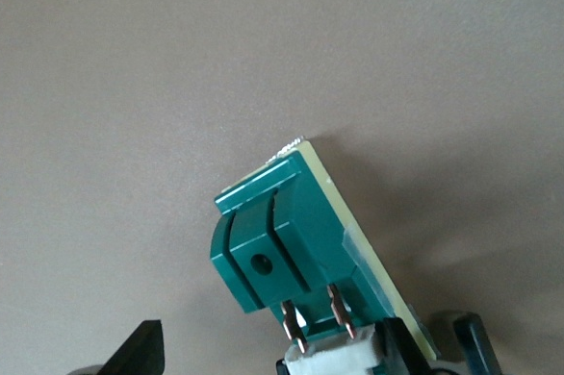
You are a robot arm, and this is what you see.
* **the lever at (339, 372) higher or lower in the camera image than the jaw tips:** lower
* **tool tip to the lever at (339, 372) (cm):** 4
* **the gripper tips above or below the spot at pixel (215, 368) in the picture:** above
